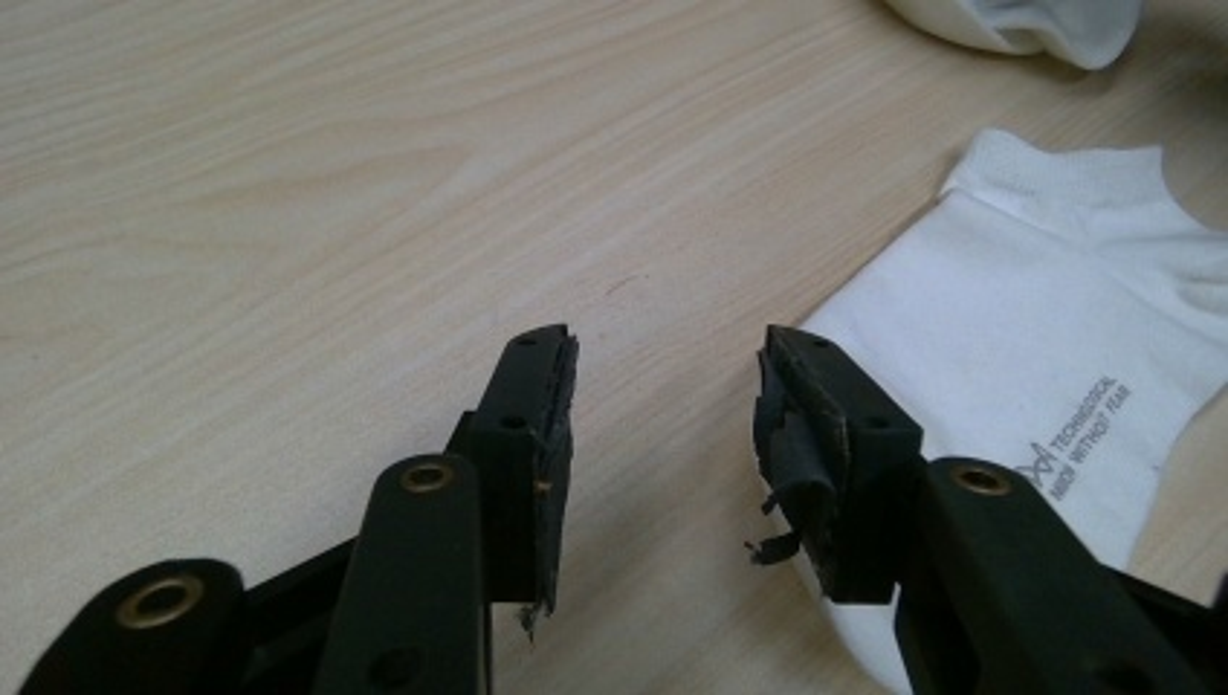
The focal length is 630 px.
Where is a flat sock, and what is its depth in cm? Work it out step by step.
Position in the image: (1044, 348)
Edges: (912, 227), (1206, 400)
Apparent size = sqrt((1206 - 912)^2 + (400 - 227)^2) = 341 px
Real size: about 8.5 cm
Distance from the camera = focal length * real size / apparent size = 630 * 8.5 / 341 = 15.7 cm
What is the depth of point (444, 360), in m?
0.143
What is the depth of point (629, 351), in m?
0.149
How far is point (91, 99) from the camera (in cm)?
16.8
